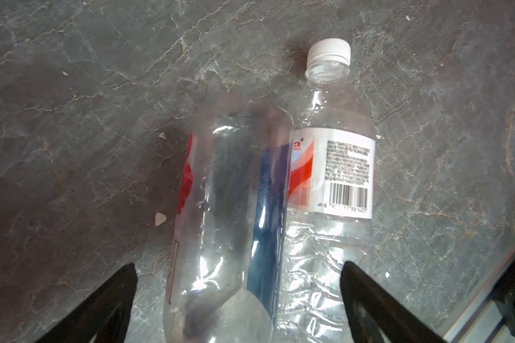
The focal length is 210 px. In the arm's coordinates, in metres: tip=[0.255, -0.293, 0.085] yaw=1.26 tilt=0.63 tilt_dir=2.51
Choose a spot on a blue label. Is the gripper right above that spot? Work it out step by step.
Blue label: pixel (272, 193)
Going straight down, the gripper lands at: (226, 257)
Gap right in the image ≈ 0.027 m
Gap up in the image ≈ 0.033 m
Image right, in the arm's axes = (cos(yaw), sin(yaw)) = (cos(1.26), sin(1.26)) = (0.306, 0.952)
Image up, in the arm's axes = (-sin(yaw), cos(yaw)) = (-0.952, 0.306)
Move = gap right × image right + gap up × image up = 0.027 × (0.306, 0.952) + 0.033 × (-0.952, 0.306) = (-0.023, 0.036) m
Goal = tip + move = (0.255, -0.293) + (-0.023, 0.036) = (0.232, -0.257) m
Length of the move = √((-0.023)² + 0.036²) = 0.043 m
Lined up (within 0.02 m)? 0.043 ≥ 0.02, so no
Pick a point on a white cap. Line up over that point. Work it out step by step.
White cap: pixel (330, 49)
Going straight down, the gripper lands at: (226, 257)
Gap right in the image ≈ 0.080 m
Gap up in the image ≈ 0.131 m
Image right, in the arm's axes = (cos(yaw), sin(yaw)) = (cos(1.26), sin(1.26)) = (0.306, 0.952)
Image up, in the arm's axes = (-sin(yaw), cos(yaw)) = (-0.952, 0.306)
Move = gap right × image right + gap up × image up = 0.080 × (0.306, 0.952) + 0.131 × (-0.952, 0.306) = (-0.100, 0.116) m
Goal = tip + move = (0.255, -0.293) + (-0.100, 0.116) = (0.155, -0.177) m
Length of the move = √((-0.100)² + 0.116²) = 0.153 m
Already lined up (within 0.02 m)? 0.153 ≥ 0.02, so no
